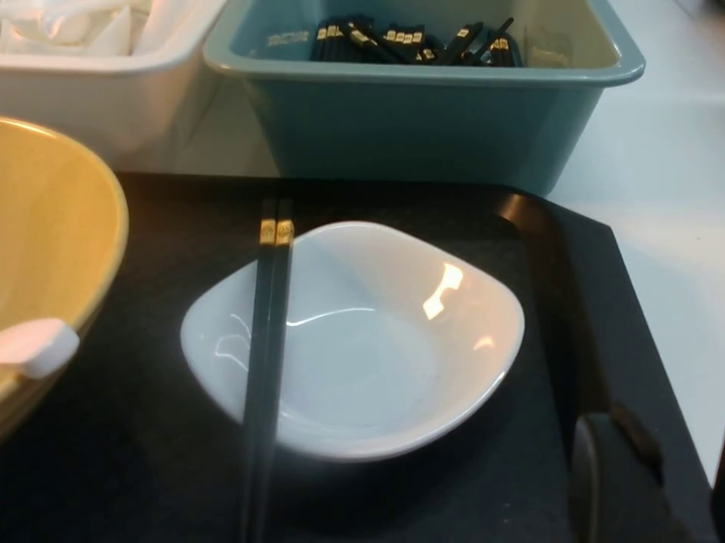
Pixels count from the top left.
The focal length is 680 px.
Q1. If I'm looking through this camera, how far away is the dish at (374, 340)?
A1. From where the picture was taken, the dish at (374, 340) is about 310 mm away.

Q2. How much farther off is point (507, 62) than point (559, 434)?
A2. From the viewpoint, point (507, 62) is farther than point (559, 434) by approximately 255 mm.

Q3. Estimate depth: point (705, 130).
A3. The camera's distance to point (705, 130) comes out to 464 mm.

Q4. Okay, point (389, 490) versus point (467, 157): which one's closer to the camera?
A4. Looking at point (389, 490) and point (467, 157), what sits nearer the lens is point (389, 490).

